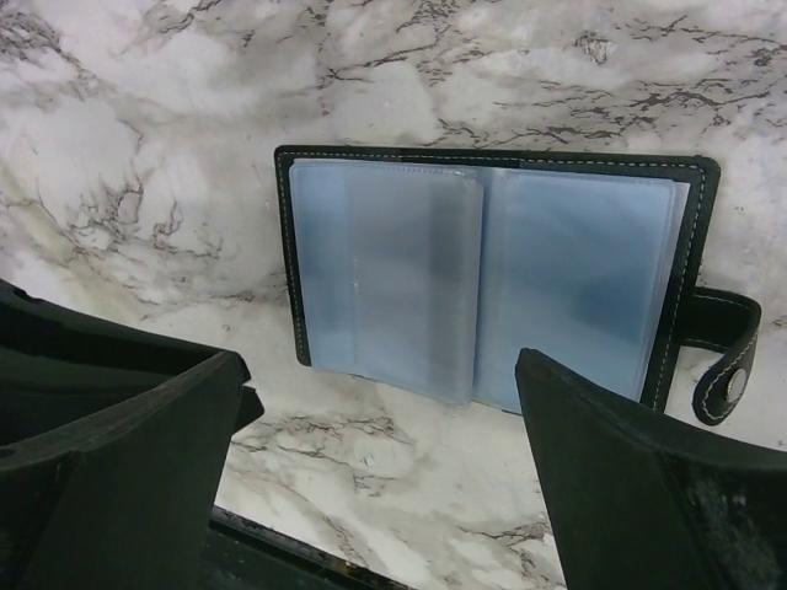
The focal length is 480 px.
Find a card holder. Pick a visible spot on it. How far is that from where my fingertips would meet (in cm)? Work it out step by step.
Where the fingertips would meet: at (377, 361), depth ≈ 14.9 cm
Card holder: at (438, 263), depth ≈ 18.1 cm
Ahead = object depth - fingertip depth = 18.1 - 14.9 = 3.2 cm
Right of the fingertips ≈ 2.2 cm
Down from the fingertips ≈ -3.2 cm
Total distance = √(ahead² + right² + down²) = √(3.2² + 2.2² + (-3.2)²) = 5.0 cm
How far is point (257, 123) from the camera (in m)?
0.205
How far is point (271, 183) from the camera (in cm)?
21.3
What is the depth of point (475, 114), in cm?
16.5
